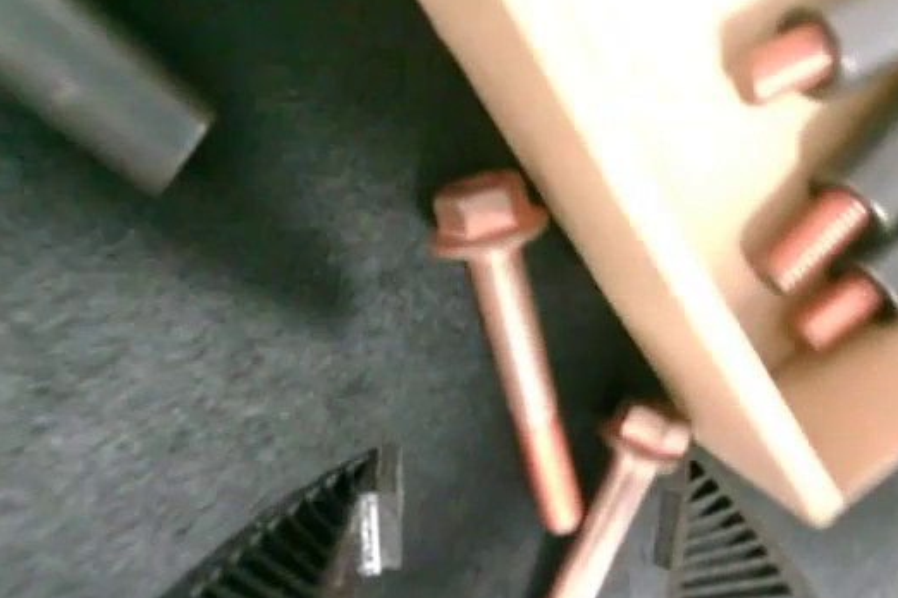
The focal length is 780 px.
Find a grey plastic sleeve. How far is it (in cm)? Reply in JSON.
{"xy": [23, 24], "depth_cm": 10.4}
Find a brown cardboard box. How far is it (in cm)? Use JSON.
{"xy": [633, 93], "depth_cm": 13.9}
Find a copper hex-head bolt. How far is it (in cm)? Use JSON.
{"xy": [485, 215], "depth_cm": 12.8}
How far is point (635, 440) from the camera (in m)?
0.147
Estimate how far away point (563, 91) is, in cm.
9.5
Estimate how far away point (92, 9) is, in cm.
10.9
